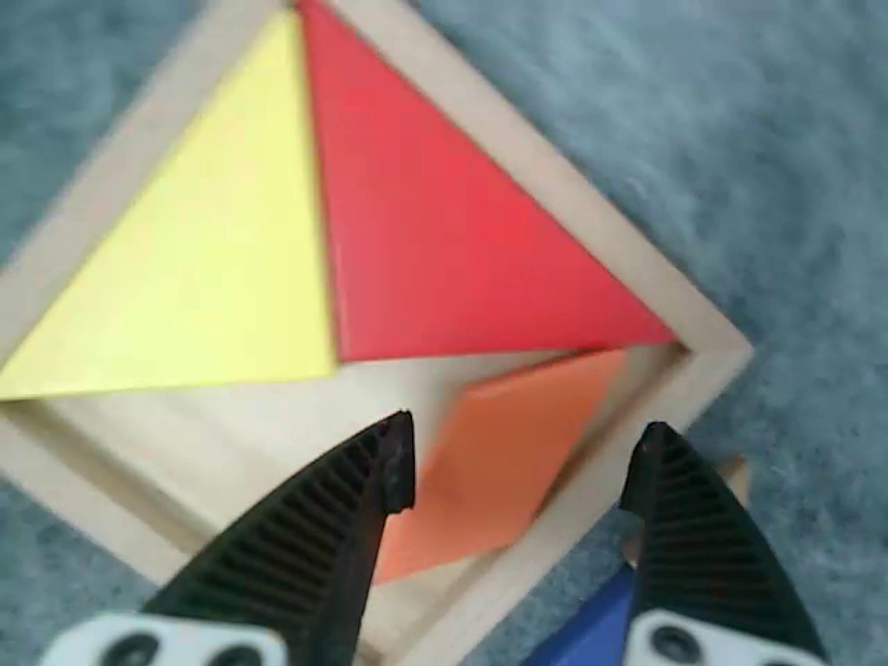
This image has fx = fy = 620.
what is distance of the tray to the camera
I need it in millimeters. A rough figure will do. Tell me briefly.
Around 131 millimeters.
what is distance of the red triangle @ 432,236 to the camera
I need it in millimeters. A rough figure will do. Tell me briefly.
Around 122 millimeters.
what is distance of the orange parallelogram to the camera
I need it in millimeters. A rough figure will do. Tell me briefly.
Around 131 millimeters.
what is distance of the yellow triangle @ 210,292 to the camera
I need it in millimeters. A rough figure will do. Tell me briefly.
Around 122 millimeters.
Length of the orange parallelogram (longest side), in millimeters? A rough figure will do. Tell me briefly.
It measures roughly 58 millimeters.
